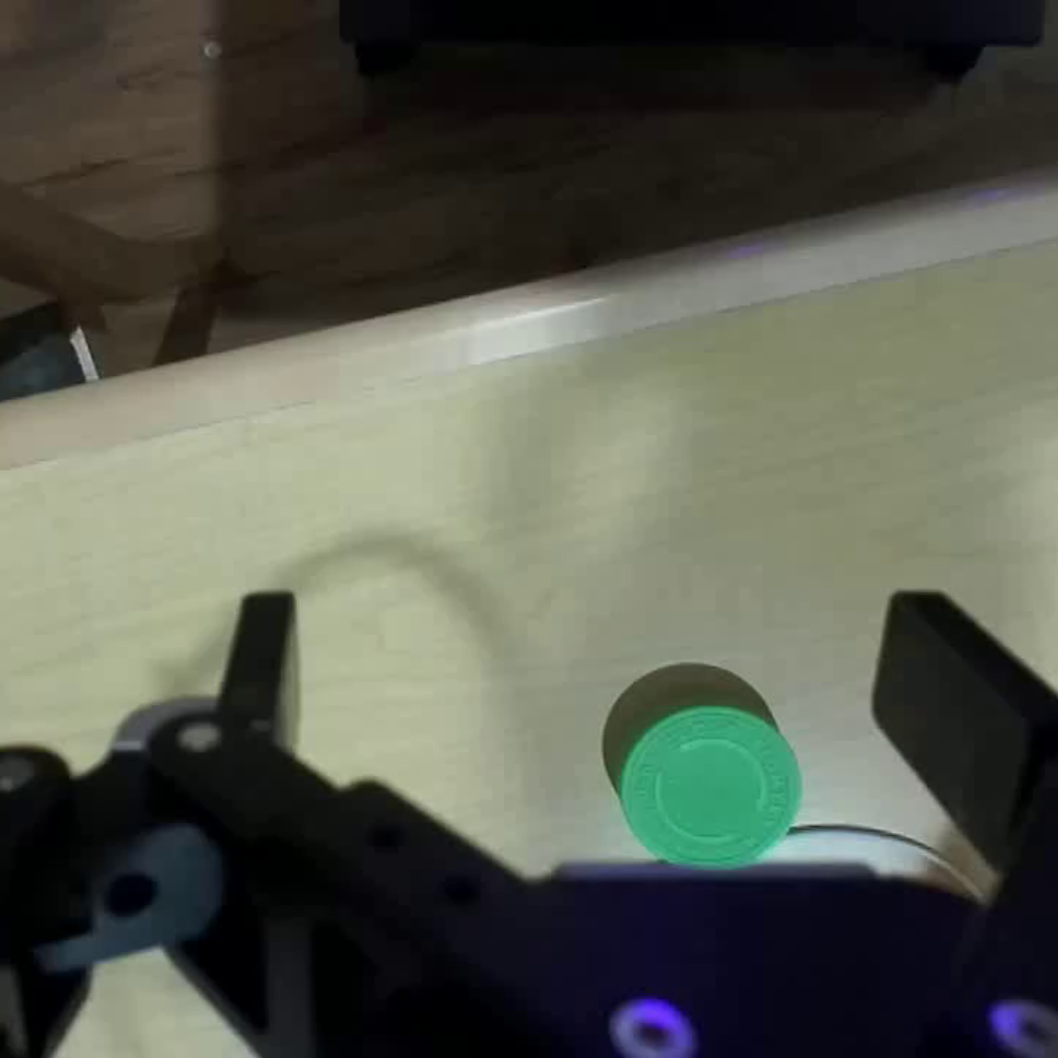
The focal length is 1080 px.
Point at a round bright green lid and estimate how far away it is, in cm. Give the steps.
Pixel: (710, 769)
Opposite edges: (617, 786), (800, 786)
Size in the image = 800 - 617 = 183 px
Real size ~ 6.8 cm
Distance from the camera = focal length * real size / size in the image = 1080 * 6.8 / 183 = 40.1 cm
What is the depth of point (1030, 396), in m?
0.405
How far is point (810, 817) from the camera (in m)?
0.441
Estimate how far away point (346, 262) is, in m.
1.373
